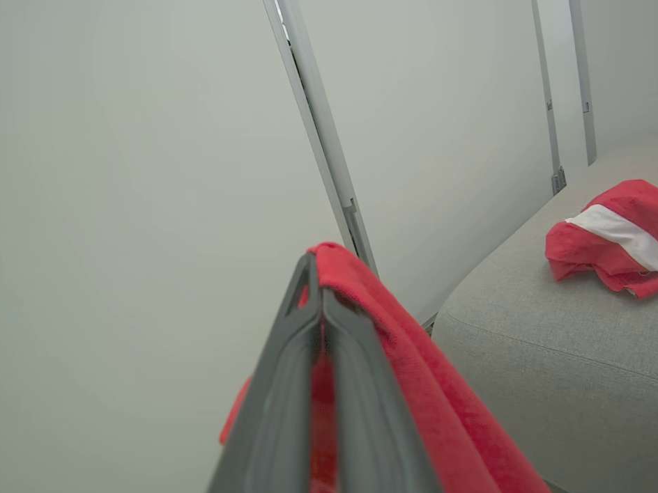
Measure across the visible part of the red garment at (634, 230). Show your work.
Physical span: about 13.5 cm
Opposite edges: (622, 289), (645, 181)
Span in pixels = sqrt((645 - 622)^2 + (289 - 181)^2) = 110 px
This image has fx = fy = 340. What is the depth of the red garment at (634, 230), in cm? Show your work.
Depth = focal length * physical span / span in pixels = 340 * 13.5 / 110 = 41.7 cm
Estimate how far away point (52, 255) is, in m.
0.451
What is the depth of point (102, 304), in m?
0.491
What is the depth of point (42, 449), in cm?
45.0
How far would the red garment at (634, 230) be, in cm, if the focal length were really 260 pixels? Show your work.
Depth = focal length * physical span / span in pixels = 260 * 13.5 / 110 = 31.9 cm
